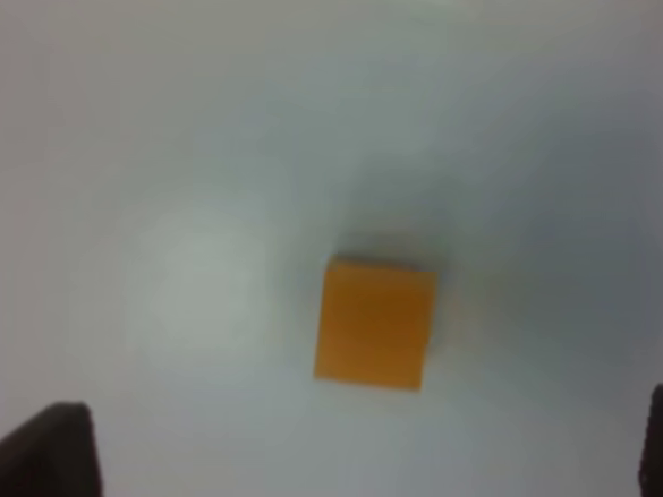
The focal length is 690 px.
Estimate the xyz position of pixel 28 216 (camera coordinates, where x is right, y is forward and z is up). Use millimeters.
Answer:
(-124, 287, 13)

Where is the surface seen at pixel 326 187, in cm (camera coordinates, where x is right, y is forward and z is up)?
(-0.2, 28.4, 2.5)

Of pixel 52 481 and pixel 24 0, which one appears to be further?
pixel 24 0

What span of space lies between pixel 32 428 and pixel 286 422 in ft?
0.616

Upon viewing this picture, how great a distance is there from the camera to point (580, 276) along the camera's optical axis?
0.282 m

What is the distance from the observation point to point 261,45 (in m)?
0.284

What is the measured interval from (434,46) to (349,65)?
0.116 ft

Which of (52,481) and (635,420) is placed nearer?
(52,481)

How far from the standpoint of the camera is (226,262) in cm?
28.5

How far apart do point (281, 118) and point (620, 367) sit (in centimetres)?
17.2

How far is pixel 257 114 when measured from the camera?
11.20 inches

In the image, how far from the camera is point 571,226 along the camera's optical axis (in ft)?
0.925

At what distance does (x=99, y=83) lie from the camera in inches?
11.25

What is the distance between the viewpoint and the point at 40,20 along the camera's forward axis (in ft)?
0.939

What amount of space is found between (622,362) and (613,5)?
145 millimetres

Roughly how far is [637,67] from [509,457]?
0.167 m

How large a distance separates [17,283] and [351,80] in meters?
0.160

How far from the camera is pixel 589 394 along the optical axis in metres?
0.283

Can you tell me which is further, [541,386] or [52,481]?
[541,386]

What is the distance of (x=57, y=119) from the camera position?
28.6cm

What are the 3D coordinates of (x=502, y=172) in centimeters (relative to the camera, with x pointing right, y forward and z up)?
(7.0, 28.2, 3.1)
